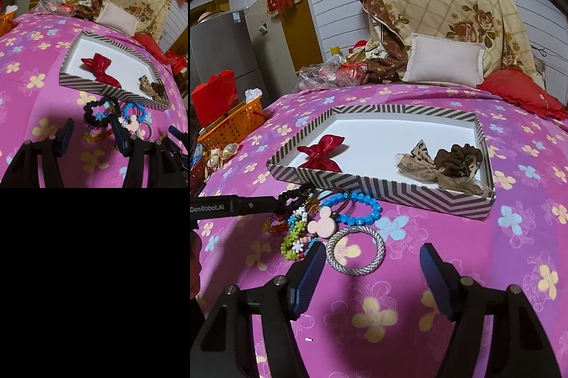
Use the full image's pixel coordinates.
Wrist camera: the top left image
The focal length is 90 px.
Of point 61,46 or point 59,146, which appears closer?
point 59,146

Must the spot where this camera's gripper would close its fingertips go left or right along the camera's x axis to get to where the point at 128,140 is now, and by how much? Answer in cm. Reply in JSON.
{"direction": "right", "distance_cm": 3.3}

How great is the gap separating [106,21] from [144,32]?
0.473m

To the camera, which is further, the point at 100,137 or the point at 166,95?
the point at 166,95

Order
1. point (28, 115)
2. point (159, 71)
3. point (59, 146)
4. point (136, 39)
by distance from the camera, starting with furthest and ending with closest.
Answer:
point (136, 39) > point (159, 71) > point (28, 115) > point (59, 146)

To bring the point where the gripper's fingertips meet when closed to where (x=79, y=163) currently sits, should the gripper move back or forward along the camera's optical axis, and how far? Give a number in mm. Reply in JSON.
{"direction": "back", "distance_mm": 27}

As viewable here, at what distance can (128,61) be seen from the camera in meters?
0.297

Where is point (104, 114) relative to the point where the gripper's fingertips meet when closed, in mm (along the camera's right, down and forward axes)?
(19, -3, 26)

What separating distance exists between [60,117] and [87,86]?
0.227ft

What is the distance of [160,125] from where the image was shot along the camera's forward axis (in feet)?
0.659

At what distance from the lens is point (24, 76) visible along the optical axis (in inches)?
5.51

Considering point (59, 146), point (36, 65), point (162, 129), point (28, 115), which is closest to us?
point (59, 146)

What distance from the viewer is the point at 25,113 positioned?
11.1 centimetres

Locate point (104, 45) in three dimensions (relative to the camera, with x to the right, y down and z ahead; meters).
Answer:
(0.039, -0.178, 0.295)

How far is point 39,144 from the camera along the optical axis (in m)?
0.064

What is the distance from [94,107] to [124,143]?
0.319ft

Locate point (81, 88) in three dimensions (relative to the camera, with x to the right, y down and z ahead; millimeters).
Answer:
(-22, -10, 159)

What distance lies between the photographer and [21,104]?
0.115m

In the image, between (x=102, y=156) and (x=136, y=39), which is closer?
(x=102, y=156)

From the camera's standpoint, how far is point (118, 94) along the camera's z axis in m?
0.166

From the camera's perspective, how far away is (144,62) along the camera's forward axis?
0.331 m

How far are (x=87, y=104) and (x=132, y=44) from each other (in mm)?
538

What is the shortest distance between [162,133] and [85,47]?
0.351 metres

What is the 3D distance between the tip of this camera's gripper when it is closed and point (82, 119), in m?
0.022

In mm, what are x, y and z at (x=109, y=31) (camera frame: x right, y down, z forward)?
(94, -386, 439)

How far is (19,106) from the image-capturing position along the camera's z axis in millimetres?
112

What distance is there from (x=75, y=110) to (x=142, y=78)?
8.94 inches
